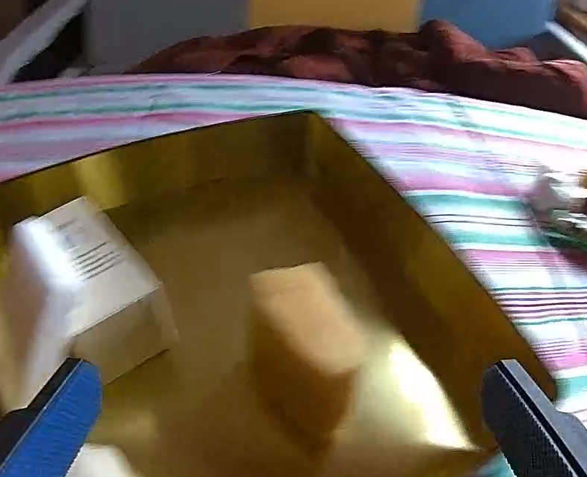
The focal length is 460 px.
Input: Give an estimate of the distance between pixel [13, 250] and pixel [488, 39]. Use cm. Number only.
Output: 108.3
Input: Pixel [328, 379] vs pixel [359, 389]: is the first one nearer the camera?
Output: Yes
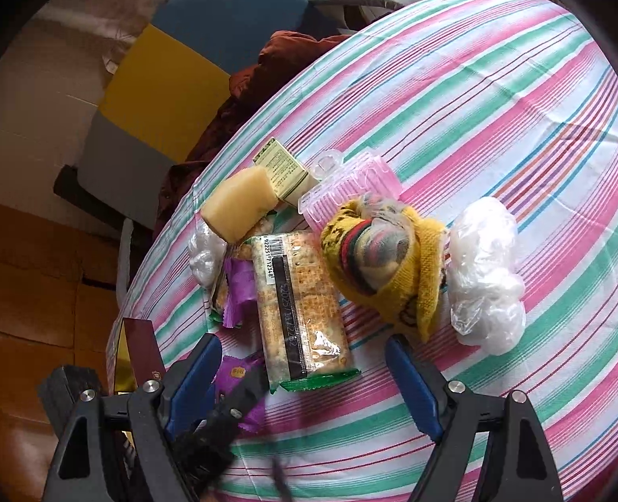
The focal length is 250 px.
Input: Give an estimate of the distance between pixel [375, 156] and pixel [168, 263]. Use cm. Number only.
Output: 35.0
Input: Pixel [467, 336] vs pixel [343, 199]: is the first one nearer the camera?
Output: Yes
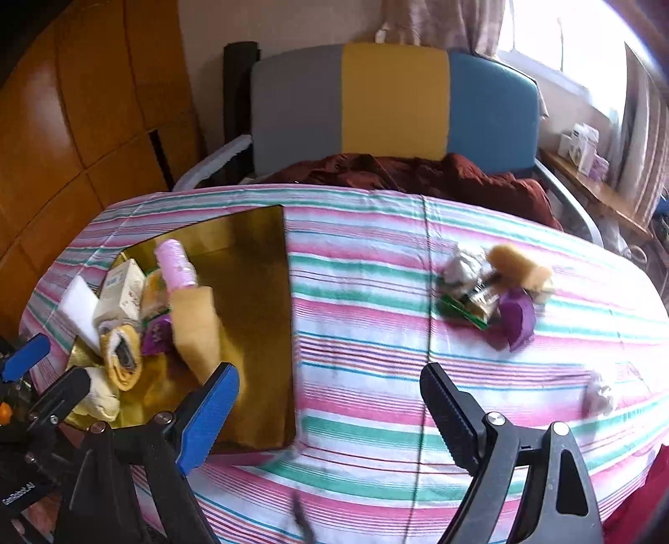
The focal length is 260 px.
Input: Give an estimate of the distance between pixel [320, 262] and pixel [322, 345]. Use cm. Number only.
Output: 11.3
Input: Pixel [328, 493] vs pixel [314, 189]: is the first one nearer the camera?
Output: Yes
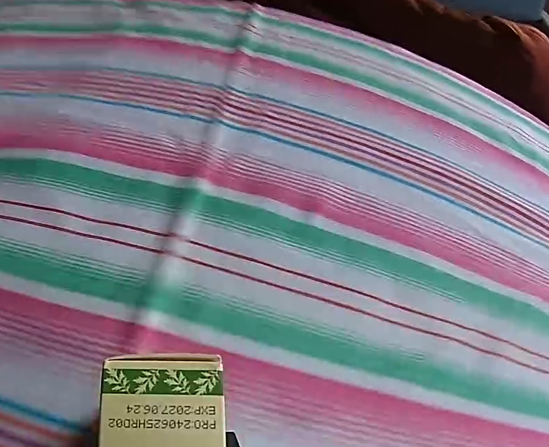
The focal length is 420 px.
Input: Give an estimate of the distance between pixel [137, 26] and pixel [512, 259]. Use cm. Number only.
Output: 26.3
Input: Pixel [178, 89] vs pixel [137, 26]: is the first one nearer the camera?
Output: Yes
